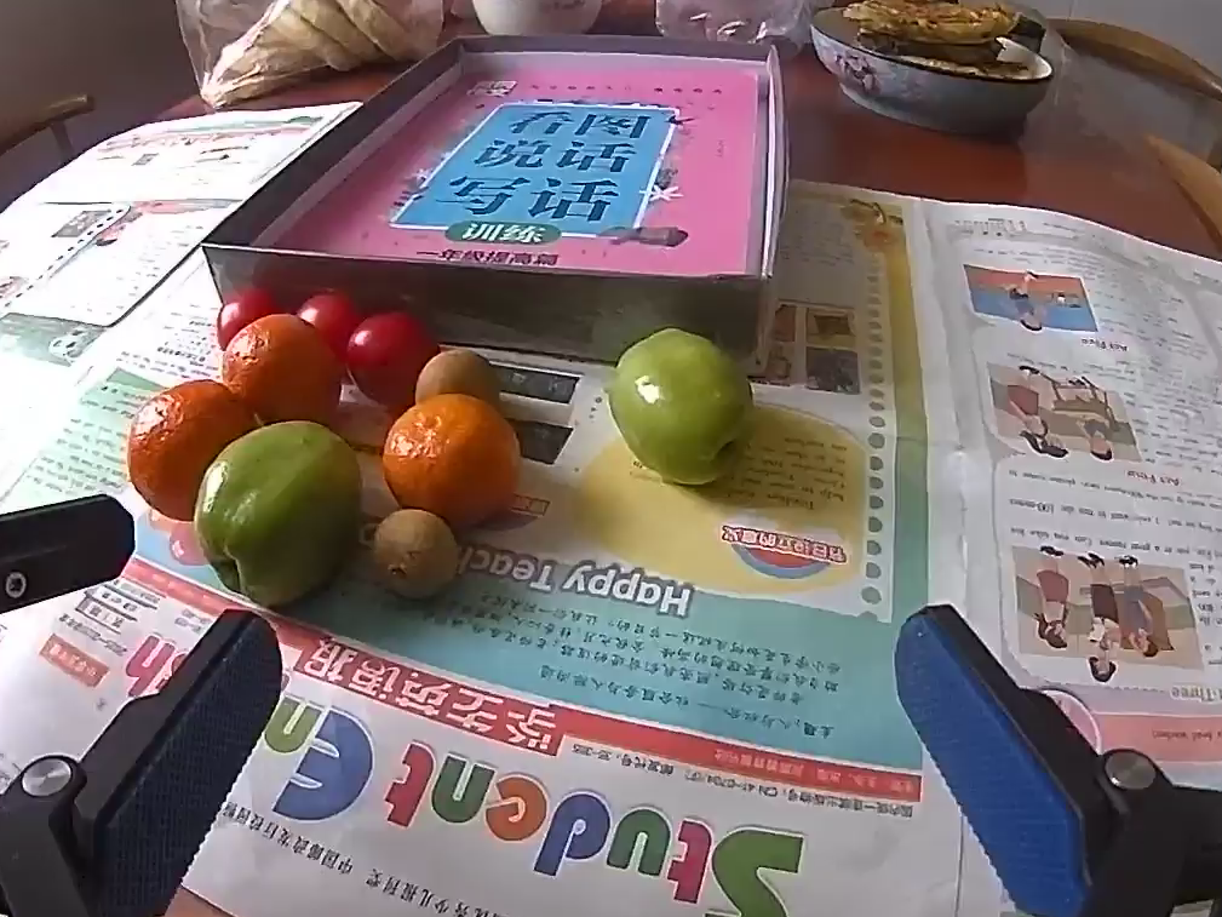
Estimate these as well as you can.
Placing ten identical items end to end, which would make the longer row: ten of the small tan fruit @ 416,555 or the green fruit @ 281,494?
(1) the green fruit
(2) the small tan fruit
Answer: (1)
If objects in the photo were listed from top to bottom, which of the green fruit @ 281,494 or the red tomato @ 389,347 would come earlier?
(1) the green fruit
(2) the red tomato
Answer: (2)
